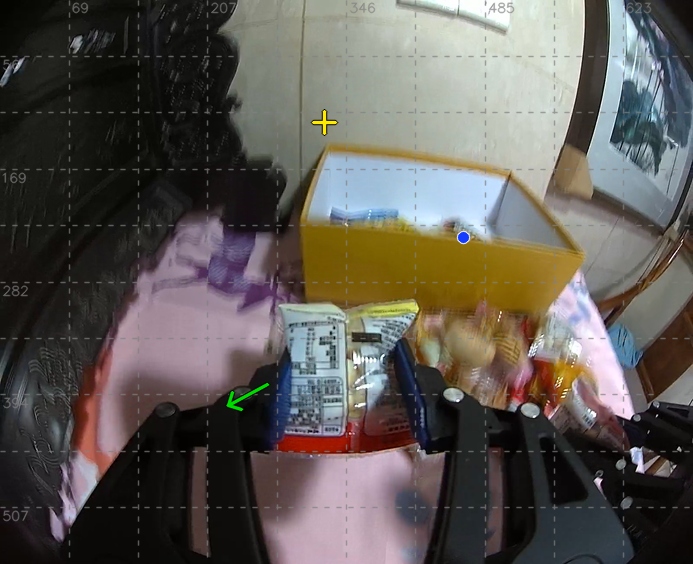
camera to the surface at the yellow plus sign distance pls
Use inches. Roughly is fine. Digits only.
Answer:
14
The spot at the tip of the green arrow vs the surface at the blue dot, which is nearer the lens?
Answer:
spot at the tip of the green arrow
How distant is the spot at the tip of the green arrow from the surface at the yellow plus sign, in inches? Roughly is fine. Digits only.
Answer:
16
